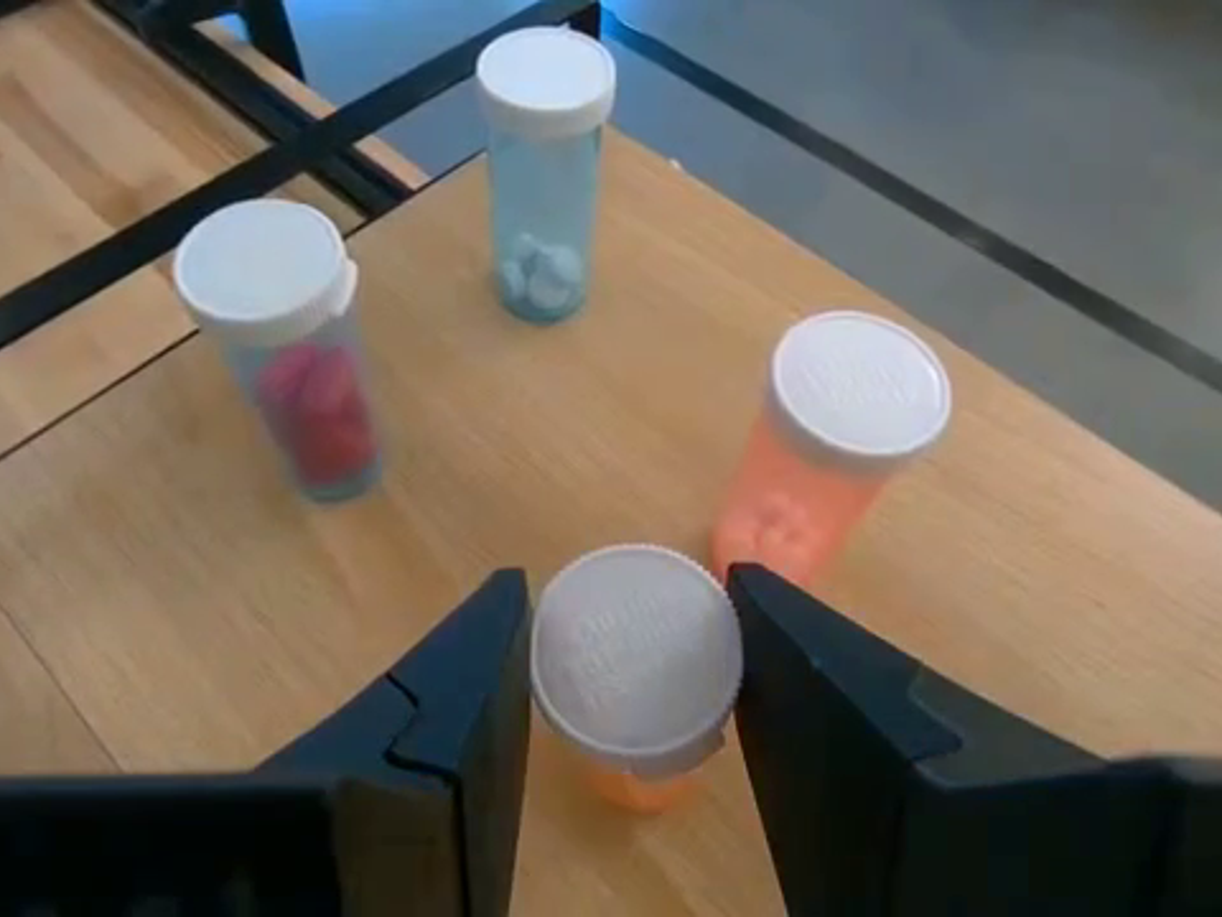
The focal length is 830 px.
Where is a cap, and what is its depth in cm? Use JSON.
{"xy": [637, 645], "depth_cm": 9.7}
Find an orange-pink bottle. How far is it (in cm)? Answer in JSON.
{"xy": [859, 393], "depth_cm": 11.8}
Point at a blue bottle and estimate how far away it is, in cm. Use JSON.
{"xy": [543, 64], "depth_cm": 15.8}
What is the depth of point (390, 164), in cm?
43.0
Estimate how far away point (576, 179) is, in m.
0.170
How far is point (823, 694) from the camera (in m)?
0.073
